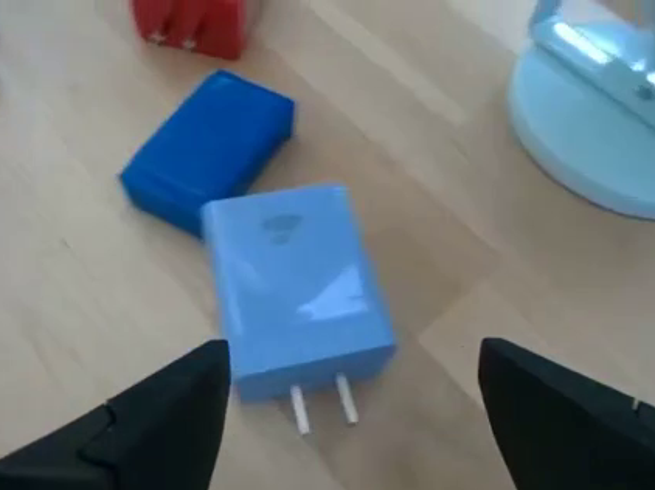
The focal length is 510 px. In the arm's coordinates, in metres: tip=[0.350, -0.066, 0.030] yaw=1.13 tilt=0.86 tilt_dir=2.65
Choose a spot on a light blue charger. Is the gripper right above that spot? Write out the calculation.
Light blue charger: at (291, 295)
Spot straight below the gripper: (342, 407)
Gap right in the image ≈ -0.016 m
Gap up in the image ≈ 0.025 m
Image right, in the arm's axes = (cos(yaw), sin(yaw)) = (cos(1.13), sin(1.13)) = (0.427, 0.904)
Image up, in the arm's axes = (-sin(yaw), cos(yaw)) = (-0.904, 0.427)
Move = gap right × image right + gap up × image up = -0.016 × (0.427, 0.904) + 0.025 × (-0.904, 0.427) = (-0.029, -0.004) m
Target = tip + move = (0.350, -0.066) + (-0.029, -0.004) = (0.321, -0.070) m
Distance to move = √((-0.029)² + (-0.004)²) = 0.029 m
Lined up (within 0.02 m)? 0.029 ≥ 0.02, so no
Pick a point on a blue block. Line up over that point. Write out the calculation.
Blue block: at (207, 140)
Spot straight below the gripper: (342, 407)
Gap right in the image ≈ -0.046 m
Gap up in the image ≈ 0.089 m
Image right, in the arm's axes = (cos(yaw), sin(yaw)) = (cos(1.13), sin(1.13)) = (0.427, 0.904)
Image up, in the arm's axes = (-sin(yaw), cos(yaw)) = (-0.904, 0.427)
Move = gap right × image right + gap up × image up = -0.046 × (0.427, 0.904) + 0.089 × (-0.904, 0.427) = (-0.100, -0.004) m
Target = tip + move = (0.350, -0.066) + (-0.100, -0.004) = (0.250, -0.070) m
Distance to move = √((-0.100)² + (-0.004)²) = 0.100 m
Lined up before moving (within 0.02 m)? 0.100 ≥ 0.02, so no
